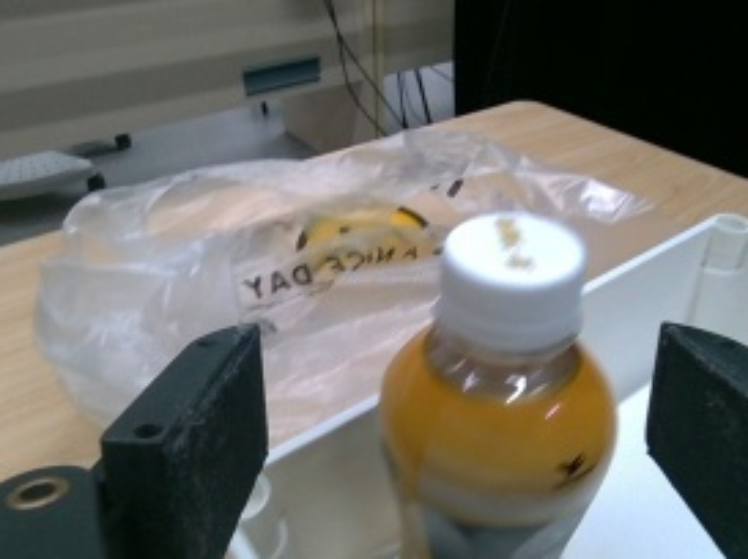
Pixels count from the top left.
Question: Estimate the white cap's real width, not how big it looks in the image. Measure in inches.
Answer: ~1.1 inches.

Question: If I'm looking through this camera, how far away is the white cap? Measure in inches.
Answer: ~4.8 inches.

